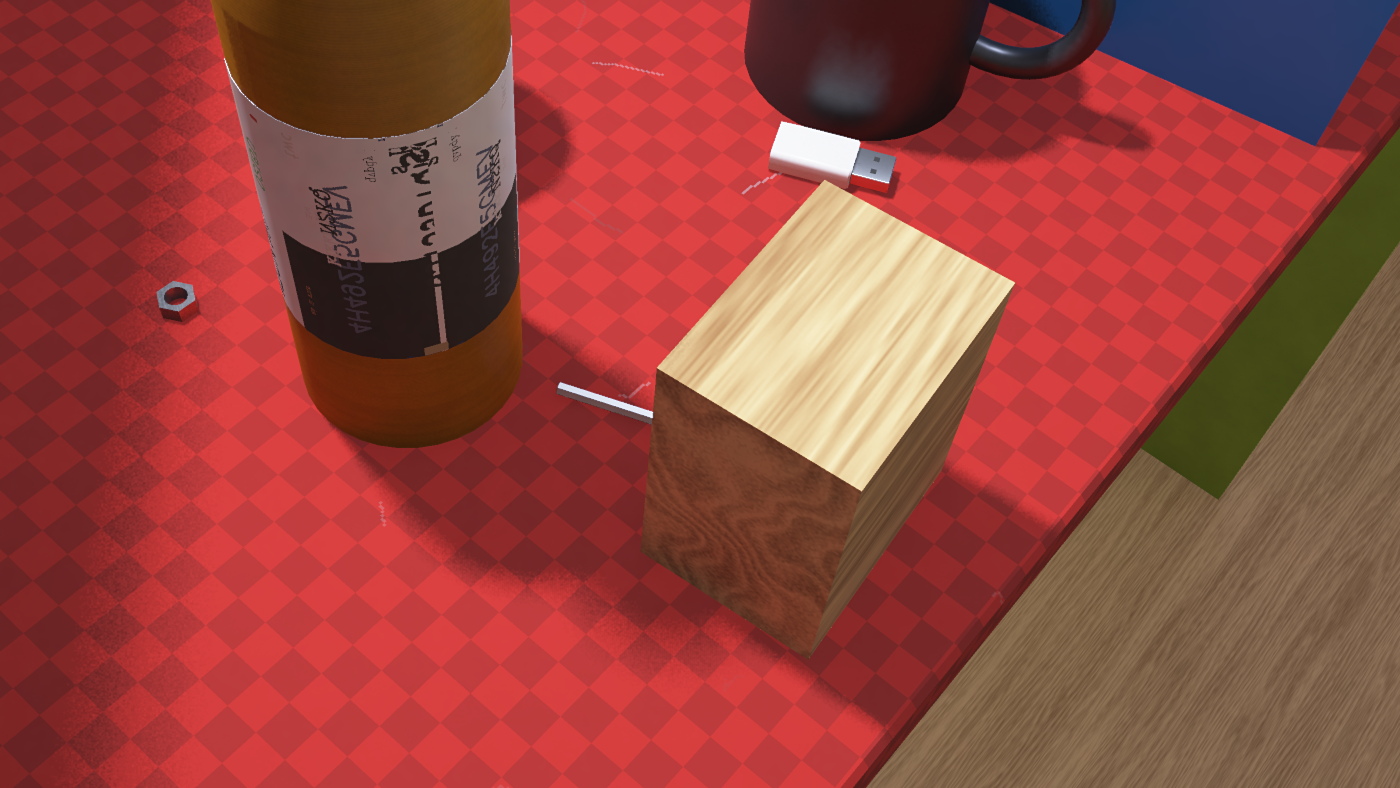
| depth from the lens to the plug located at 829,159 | 455 millimetres. |
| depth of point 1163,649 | 1421 millimetres. |
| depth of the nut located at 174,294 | 414 millimetres. |
